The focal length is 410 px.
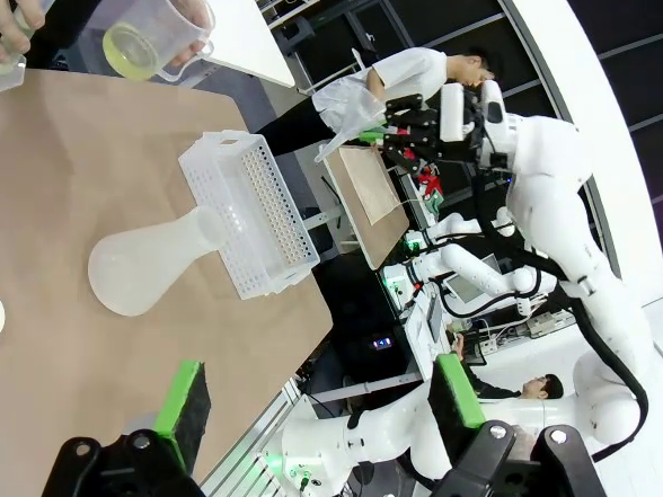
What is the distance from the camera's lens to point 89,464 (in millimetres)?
79

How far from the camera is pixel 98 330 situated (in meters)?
0.403

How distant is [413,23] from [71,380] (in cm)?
494.4

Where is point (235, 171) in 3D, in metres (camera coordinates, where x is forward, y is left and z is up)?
(0.800, 0.194, 0.156)

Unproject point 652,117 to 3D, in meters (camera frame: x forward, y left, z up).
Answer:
(3.423, -3.647, 1.495)

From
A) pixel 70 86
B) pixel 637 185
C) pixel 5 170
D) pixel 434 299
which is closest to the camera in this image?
pixel 5 170

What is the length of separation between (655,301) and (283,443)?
16.043ft

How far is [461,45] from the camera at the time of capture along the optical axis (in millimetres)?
4162

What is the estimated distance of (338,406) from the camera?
2.499m

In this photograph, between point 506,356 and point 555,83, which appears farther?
point 506,356

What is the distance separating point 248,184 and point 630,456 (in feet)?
9.953

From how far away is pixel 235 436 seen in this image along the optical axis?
53.0cm

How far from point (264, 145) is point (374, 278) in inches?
48.44

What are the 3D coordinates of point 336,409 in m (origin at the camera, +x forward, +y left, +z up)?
(2.472, -0.036, -1.030)

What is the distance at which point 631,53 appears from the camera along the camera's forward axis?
3293 mm

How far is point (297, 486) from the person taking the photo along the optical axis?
2.463 feet

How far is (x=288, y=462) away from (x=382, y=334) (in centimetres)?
196.4

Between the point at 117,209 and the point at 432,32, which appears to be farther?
the point at 432,32

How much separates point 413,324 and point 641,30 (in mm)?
4412

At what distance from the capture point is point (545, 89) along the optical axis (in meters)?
4.025

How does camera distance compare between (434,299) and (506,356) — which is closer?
(434,299)

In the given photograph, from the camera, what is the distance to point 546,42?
360.4 cm

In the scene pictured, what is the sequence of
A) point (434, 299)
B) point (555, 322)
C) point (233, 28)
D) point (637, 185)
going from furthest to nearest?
point (555, 322), point (637, 185), point (434, 299), point (233, 28)
